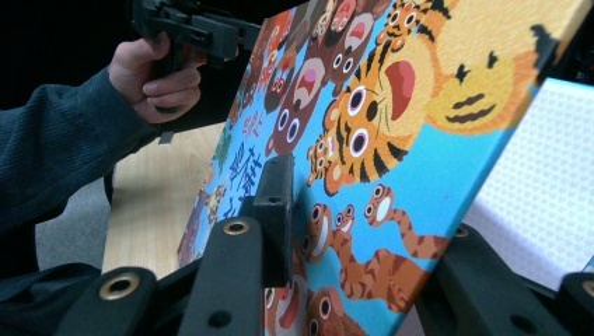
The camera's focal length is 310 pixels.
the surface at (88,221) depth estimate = 139 centimeters
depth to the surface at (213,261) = 6 centimeters
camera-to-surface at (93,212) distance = 145 centimeters
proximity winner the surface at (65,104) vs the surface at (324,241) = The surface at (324,241)
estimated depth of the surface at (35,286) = 35 centimeters
